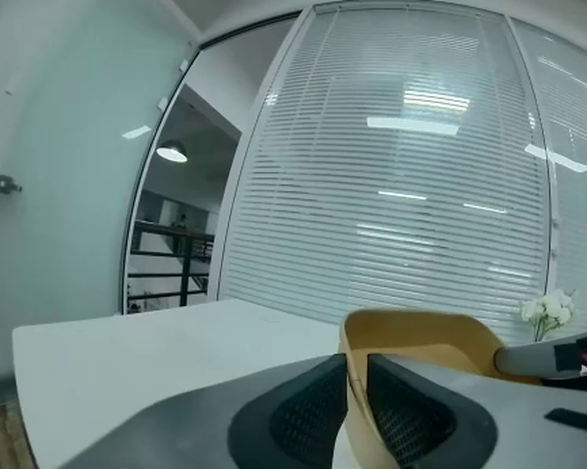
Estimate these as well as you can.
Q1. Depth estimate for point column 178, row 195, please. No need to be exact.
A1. about 271 centimetres

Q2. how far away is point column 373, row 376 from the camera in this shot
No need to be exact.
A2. about 9 centimetres

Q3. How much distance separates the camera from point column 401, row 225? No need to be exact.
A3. about 53 centimetres

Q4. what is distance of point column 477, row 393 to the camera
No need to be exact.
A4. about 4 centimetres

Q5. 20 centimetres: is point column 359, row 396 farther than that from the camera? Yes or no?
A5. no

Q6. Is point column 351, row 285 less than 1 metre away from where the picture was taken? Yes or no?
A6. yes

